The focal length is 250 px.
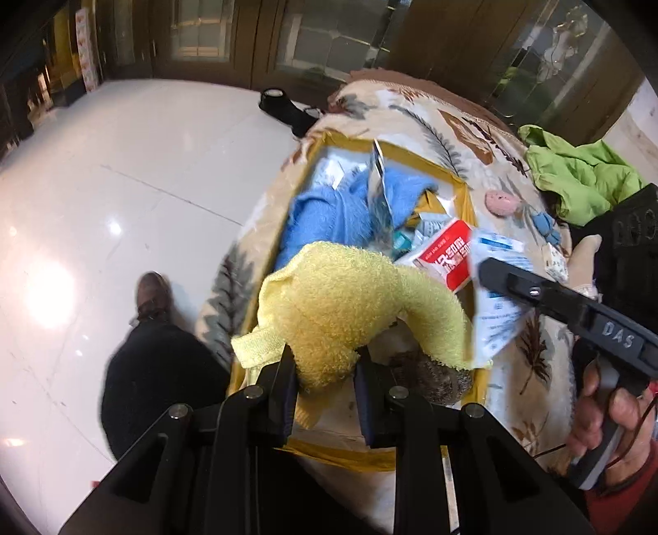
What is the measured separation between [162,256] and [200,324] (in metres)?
0.52

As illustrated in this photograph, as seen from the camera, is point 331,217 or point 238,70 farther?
point 238,70

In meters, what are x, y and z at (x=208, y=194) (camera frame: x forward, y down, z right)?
(0.711, -0.267, -0.374)

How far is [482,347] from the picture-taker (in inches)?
5.33

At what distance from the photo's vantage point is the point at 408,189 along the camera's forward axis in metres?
0.24

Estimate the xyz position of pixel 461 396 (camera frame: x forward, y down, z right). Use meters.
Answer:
(0.162, 0.091, 0.105)

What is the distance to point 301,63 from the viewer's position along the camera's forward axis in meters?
0.87

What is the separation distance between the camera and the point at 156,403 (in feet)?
0.41

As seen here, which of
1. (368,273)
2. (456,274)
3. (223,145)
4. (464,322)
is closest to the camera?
(368,273)

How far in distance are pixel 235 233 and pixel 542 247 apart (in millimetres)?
747

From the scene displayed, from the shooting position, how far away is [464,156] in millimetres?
365

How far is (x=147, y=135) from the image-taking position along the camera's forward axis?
0.77 m

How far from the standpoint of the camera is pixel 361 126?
1.080ft

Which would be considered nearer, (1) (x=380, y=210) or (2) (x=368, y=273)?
(2) (x=368, y=273)

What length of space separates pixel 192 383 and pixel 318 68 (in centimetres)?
127.8

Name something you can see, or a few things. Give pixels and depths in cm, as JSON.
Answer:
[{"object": "grey furry ball", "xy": [432, 377], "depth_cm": 15.8}, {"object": "yellow-rimmed box", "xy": [467, 198], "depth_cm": 25.4}, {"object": "blue towel", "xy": [329, 210], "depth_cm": 18.6}, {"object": "shoe", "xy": [152, 294], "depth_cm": 47.8}, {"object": "packet", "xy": [500, 305], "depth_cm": 12.9}, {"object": "yellow towel", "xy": [350, 301], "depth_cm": 9.7}]

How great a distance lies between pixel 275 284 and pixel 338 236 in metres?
0.09
